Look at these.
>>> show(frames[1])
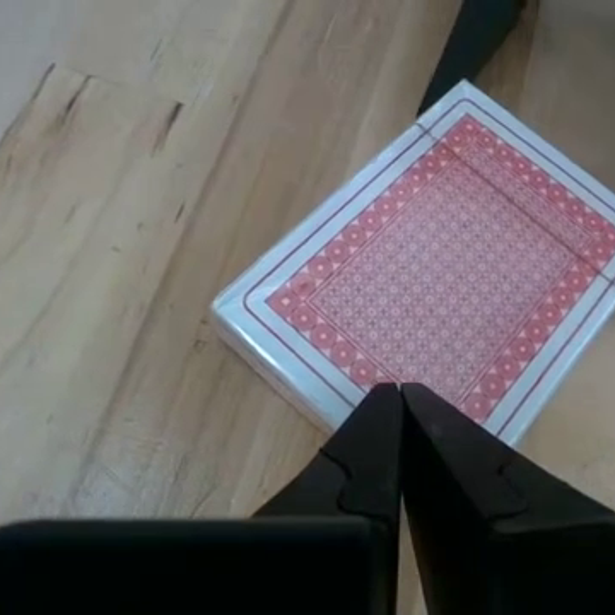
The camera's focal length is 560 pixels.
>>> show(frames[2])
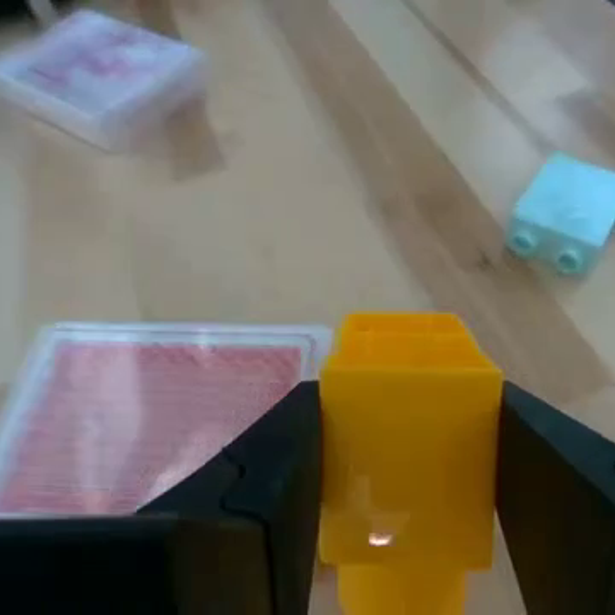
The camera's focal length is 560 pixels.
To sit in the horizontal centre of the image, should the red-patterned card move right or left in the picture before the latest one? Left
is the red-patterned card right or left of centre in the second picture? Left
